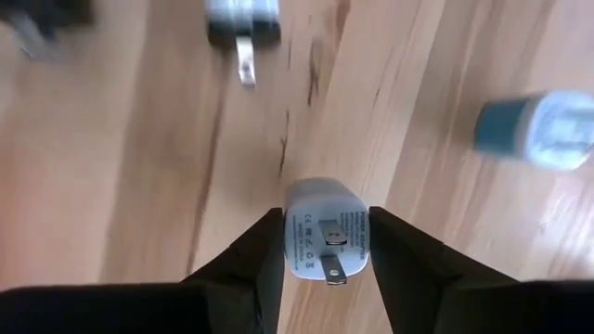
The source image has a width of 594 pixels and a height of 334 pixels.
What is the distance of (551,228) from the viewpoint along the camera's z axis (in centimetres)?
16.5

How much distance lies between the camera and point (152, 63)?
5.61 inches

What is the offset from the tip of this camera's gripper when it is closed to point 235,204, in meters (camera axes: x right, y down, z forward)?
(-0.046, 0.000, 0.044)

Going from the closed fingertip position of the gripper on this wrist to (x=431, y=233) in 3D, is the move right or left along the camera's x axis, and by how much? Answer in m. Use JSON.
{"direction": "right", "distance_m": 0.057}

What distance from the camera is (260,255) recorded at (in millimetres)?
70

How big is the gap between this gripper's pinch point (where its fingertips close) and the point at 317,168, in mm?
48

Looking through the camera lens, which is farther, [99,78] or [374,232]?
[99,78]

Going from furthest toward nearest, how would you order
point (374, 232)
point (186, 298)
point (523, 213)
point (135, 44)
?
point (523, 213), point (135, 44), point (374, 232), point (186, 298)

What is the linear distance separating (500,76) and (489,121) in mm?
27

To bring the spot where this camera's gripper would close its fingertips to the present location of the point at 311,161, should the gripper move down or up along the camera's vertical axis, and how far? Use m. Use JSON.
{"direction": "up", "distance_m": 0.022}

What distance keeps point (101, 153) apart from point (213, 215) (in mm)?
62

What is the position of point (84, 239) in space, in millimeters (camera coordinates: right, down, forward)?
(-112, 36, 151)

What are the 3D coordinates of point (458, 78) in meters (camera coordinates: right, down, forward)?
(0.078, -0.046, 0.152)

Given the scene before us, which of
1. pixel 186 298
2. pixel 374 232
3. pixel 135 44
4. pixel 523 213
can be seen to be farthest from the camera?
pixel 523 213

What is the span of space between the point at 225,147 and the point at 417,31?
0.365ft

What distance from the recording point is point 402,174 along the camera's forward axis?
0.156m

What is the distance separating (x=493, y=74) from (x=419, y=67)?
0.128 ft

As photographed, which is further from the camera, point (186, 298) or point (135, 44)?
point (135, 44)

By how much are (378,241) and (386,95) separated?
0.085m

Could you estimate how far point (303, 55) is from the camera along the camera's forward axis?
146 mm

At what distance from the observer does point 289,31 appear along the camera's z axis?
0.144m

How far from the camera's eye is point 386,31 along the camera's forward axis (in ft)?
0.481

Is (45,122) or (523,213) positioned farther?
(523,213)

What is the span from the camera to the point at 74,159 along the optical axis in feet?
0.478

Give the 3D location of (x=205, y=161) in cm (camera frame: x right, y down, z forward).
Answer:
(-4.9, -0.3, 14.9)

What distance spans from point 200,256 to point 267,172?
57 mm

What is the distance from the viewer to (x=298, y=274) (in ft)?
0.352
